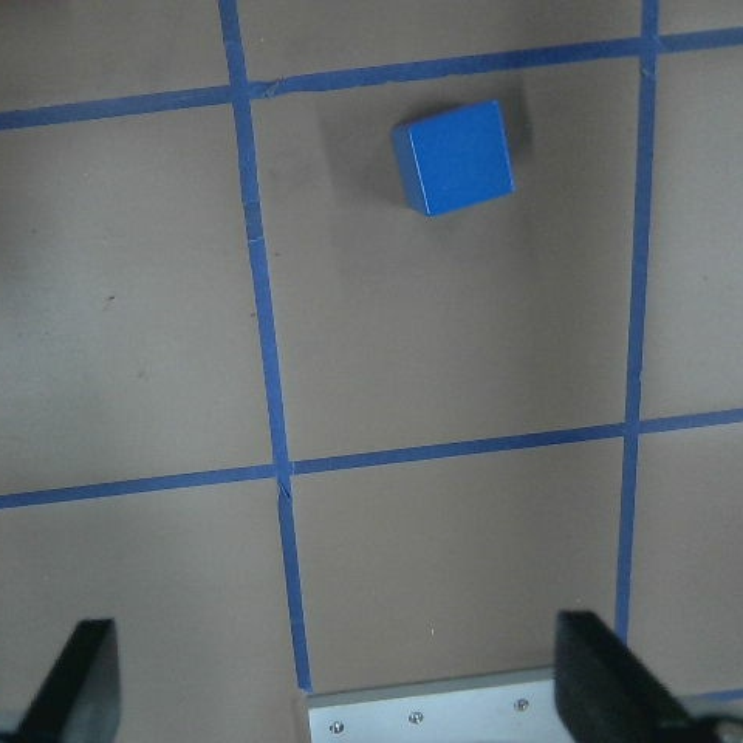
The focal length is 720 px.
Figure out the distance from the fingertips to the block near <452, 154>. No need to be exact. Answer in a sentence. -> The gap between the jaw tips and the block near <452, 154> is about 292 mm.
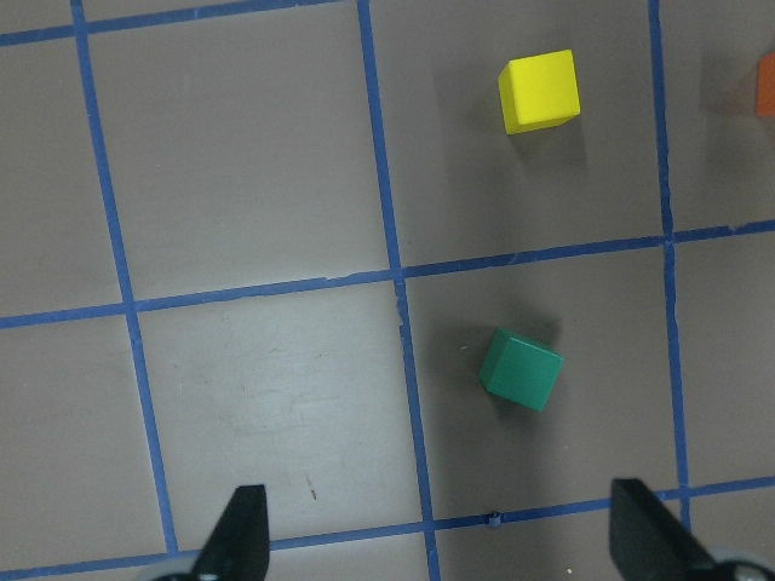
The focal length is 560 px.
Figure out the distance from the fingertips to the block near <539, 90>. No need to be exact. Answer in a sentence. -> The gap between the jaw tips and the block near <539, 90> is about 359 mm.
